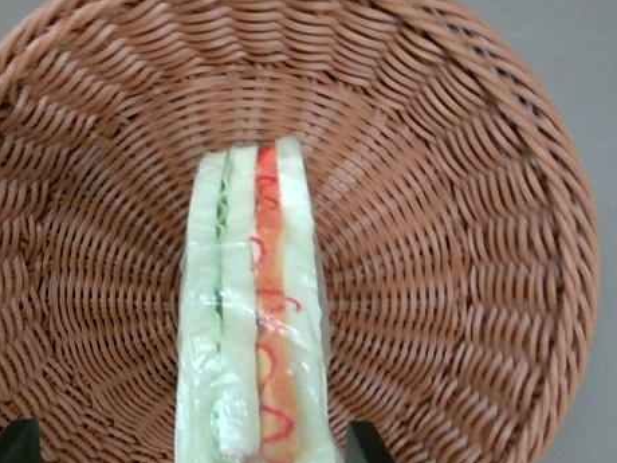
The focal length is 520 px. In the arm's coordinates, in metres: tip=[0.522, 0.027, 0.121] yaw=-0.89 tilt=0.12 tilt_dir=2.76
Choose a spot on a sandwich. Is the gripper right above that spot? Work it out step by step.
Sandwich: at (252, 337)
Going straight down, the gripper lands at: (197, 428)
Offset right in the image ≈ 0.016 m
Offset up in the image ≈ 0.023 m
Image right, in the arm's axes = (cos(yaw), sin(yaw)) = (cos(-0.89), sin(-0.89)) = (0.629, -0.777)
Image up, in the arm's axes = (-sin(yaw), cos(yaw)) = (0.777, 0.629)
Move = offset right × image right + offset up × image up = 0.016 × (0.629, -0.777) + 0.023 × (0.777, 0.629) = (0.028, 0.002) m
Target = tip + move = (0.522, 0.027) + (0.028, 0.002) = (0.550, 0.029) m
Distance to move = √(0.028² + 0.002²) = 0.028 m
Lined up (within 0.02 m)? 0.028 ≥ 0.02, so no
